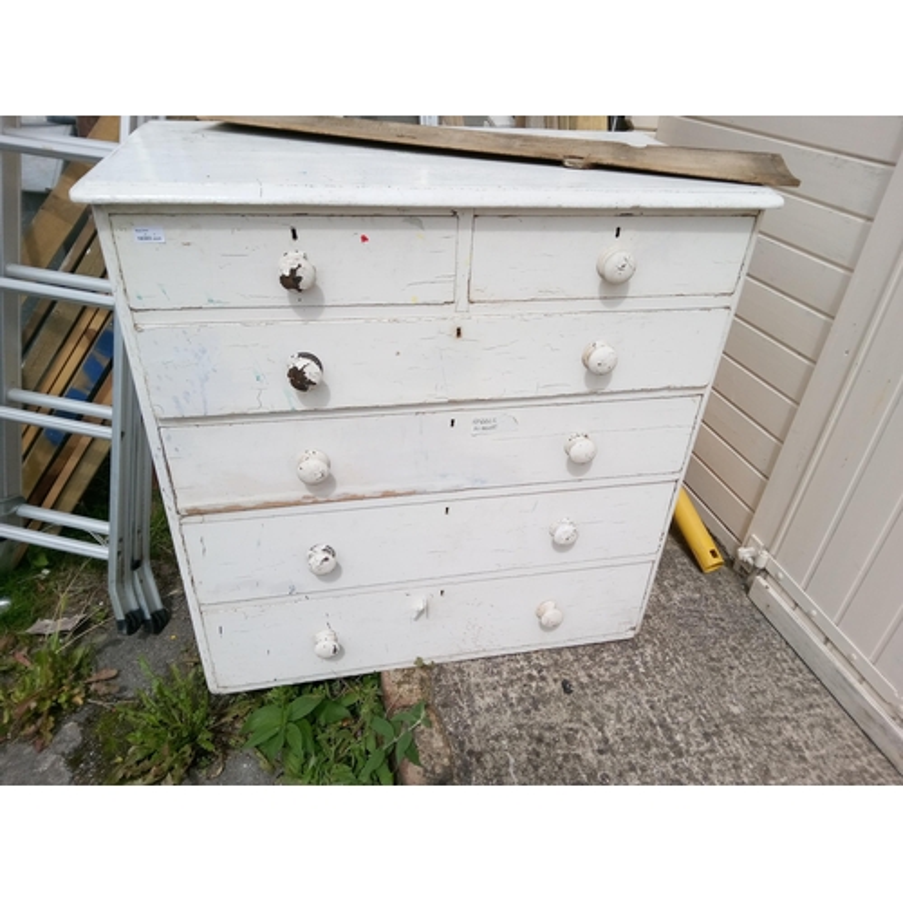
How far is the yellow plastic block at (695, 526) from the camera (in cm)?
250.8
